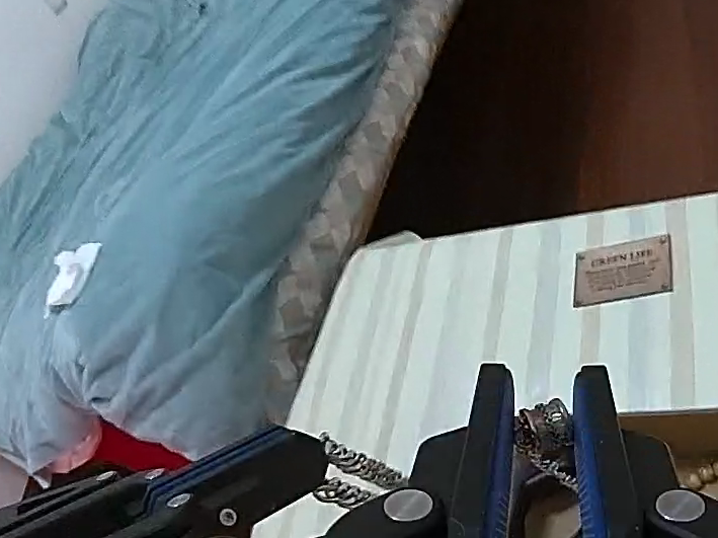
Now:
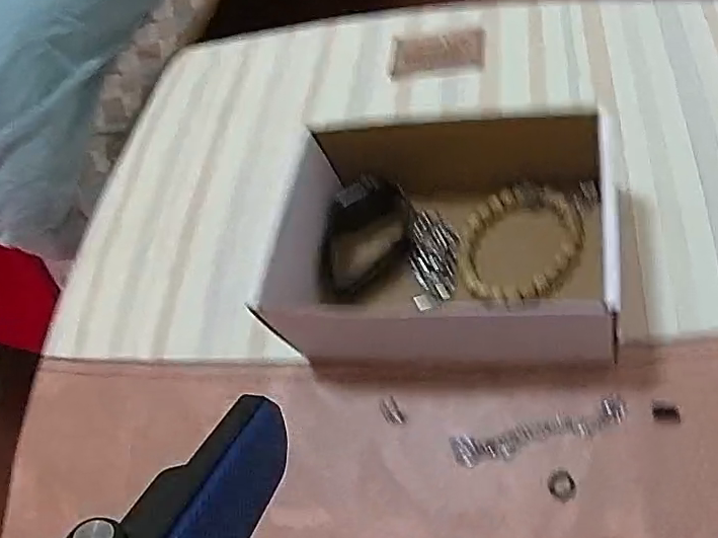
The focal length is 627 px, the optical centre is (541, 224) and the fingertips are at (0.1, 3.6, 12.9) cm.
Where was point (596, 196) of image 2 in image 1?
out of view
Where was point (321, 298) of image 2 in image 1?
out of view
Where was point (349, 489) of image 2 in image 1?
out of view
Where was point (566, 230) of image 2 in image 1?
out of view
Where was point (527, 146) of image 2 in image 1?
out of view
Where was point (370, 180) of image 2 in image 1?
[561, 458]
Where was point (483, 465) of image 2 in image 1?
out of view
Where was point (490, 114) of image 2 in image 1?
[681, 411]
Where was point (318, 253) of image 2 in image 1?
[511, 532]
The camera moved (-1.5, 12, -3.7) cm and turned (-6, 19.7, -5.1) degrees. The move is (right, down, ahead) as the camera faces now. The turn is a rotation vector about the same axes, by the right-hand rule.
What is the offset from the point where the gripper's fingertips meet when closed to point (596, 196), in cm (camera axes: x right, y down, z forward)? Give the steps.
Match in image 1: out of view, so can't triangulate
Estimated depth ≈ 37.9 cm
Right of the camera = (x − centre x) × depth / focal length = (596 − 541) × 37.9 / 627 = 3.3 cm
Down from the camera = (y − centre y) × depth / focal length = (196 − 224) × 37.9 / 627 = -1.7 cm
From the fingertips = (right, down, depth) − fingertips = (3.3, -1.7, 37.9) − (0.1, 3.6, 12.9) = (3.2, -5.3, 25.0) cm
Between the fingers? no
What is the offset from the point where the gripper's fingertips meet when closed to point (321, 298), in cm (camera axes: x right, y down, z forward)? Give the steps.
Match in image 1: out of view, so can't triangulate
Estimated depth ≈ 35.9 cm
Right of the camera ≈ -13.2 cm
Down from the camera ≈ 4.4 cm
From the fingertips = (right, down, depth) − fingertips = (-13.2, 4.4, 35.9) − (0.1, 3.6, 12.9) = (-13.3, 0.8, 23.0) cm
Between the fingers? no
